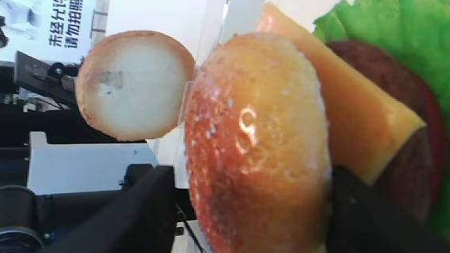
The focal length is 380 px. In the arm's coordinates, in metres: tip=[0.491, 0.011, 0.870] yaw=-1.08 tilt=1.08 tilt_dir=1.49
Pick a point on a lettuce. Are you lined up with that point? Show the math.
Lettuce: at (424, 27)
Where the gripper would land if lowered straight down: (248, 190)
Offset right in the image ≈ 0.025 m
Offset up in the image ≈ 0.057 m
Image right, in the arm's axes = (cos(yaw), sin(yaw)) = (cos(-1.08), sin(-1.08)) = (0.471, -0.882)
Image up, in the arm's axes = (-sin(yaw), cos(yaw)) = (0.882, 0.471)
Move = offset right × image right + offset up × image up = 0.025 × (0.471, -0.882) + 0.057 × (0.882, 0.471) = (0.062, 0.005) m
Goal = tip + move = (0.491, 0.011) + (0.062, 0.005) = (0.553, 0.016) m
Length of the move = √(0.062² + 0.005²) = 0.062 m
Lined up (within 0.02 m)? 0.062 ≥ 0.02, so no
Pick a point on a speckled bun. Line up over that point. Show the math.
Speckled bun: at (259, 159)
Where the gripper would land if lowered straight down: (248, 190)
Offset right in the image ≈ 0.021 m
Offset up in the image ≈ 0.009 m
Image right, in the arm's axes = (cos(yaw), sin(yaw)) = (cos(-1.08), sin(-1.08)) = (0.471, -0.882)
Image up, in the arm's axes = (-sin(yaw), cos(yaw)) = (0.882, 0.471)
Move = offset right × image right + offset up × image up = 0.021 × (0.471, -0.882) + 0.009 × (0.882, 0.471) = (0.018, -0.014) m
Goal = tip + move = (0.491, 0.011) + (0.018, -0.014) = (0.509, -0.003) m
Length of the move = √(0.018² + (-0.014)²) = 0.023 m
Lined up already (within 0.02 m)? 0.023 ≥ 0.02, so no
